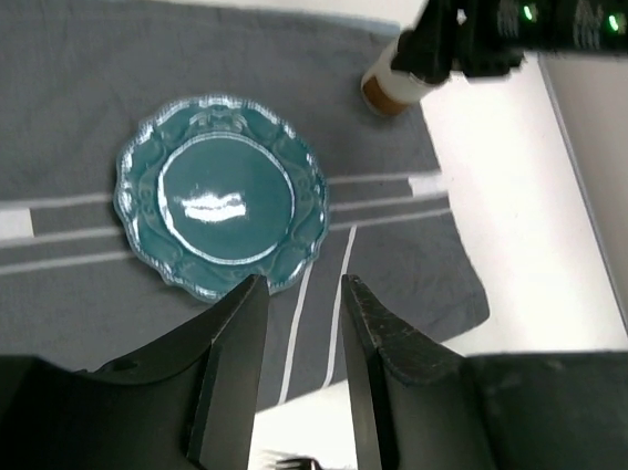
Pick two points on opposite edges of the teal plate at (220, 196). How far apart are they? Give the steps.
Actual span ≈ 20.6 cm
Opposite edges: (116, 212), (324, 181)
Apparent span = √((324 − 116)² + (212 − 181)²) = 210 px
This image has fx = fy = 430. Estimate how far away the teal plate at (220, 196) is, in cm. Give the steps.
Depth = focal length × actual span ÷ apparent span = 430 × 20.6 ÷ 210 = 42.2 cm
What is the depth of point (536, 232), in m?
0.64
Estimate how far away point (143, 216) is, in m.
0.38
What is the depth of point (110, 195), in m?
0.38
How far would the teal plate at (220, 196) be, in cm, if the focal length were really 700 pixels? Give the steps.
Depth = focal length × actual span ÷ apparent span = 700 × 20.6 ÷ 210 = 68.7 cm
